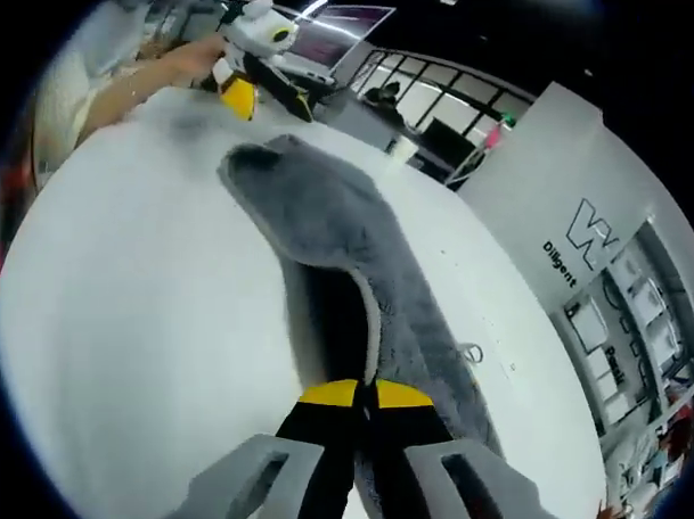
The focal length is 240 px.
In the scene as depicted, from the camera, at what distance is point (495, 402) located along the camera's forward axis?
20.1 cm

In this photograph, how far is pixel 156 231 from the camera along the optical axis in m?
0.143

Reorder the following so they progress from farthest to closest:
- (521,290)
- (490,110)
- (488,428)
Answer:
(490,110)
(521,290)
(488,428)

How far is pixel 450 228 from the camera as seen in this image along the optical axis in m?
0.565

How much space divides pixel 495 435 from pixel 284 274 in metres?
0.262

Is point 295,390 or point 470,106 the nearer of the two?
point 295,390

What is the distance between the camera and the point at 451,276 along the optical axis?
1.180 ft

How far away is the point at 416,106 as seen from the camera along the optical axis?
3.539 m

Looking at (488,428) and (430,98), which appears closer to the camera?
(488,428)

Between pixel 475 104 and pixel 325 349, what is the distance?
3.994 meters

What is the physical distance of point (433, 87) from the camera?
3.226 m

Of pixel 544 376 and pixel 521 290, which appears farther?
pixel 521 290

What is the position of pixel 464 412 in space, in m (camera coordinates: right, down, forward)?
(0.108, 0.142, 0.171)

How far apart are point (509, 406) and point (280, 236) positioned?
0.329 meters

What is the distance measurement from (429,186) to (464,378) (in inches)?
29.81

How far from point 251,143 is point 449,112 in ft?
12.812

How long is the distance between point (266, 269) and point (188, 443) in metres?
0.130

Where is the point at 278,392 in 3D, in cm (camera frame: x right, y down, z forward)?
(-4.0, 7.6, 12.0)

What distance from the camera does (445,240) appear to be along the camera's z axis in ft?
1.521

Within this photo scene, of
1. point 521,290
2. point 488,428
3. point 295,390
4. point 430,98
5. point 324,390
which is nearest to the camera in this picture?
point 324,390

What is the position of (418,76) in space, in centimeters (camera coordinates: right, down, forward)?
(129.3, -347.6, 343.3)

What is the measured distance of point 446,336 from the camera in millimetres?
236

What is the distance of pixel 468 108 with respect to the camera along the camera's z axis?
2.789m
